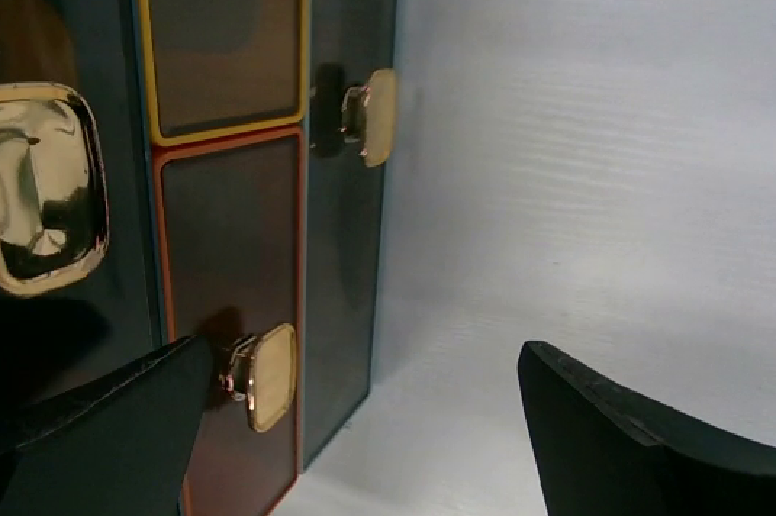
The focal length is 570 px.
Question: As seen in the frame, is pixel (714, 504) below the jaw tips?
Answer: Yes.

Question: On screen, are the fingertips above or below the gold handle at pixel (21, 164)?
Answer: The fingertips appear below the gold handle at pixel (21, 164) in the picture.

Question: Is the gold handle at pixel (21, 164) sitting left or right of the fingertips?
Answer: I'm going with left.

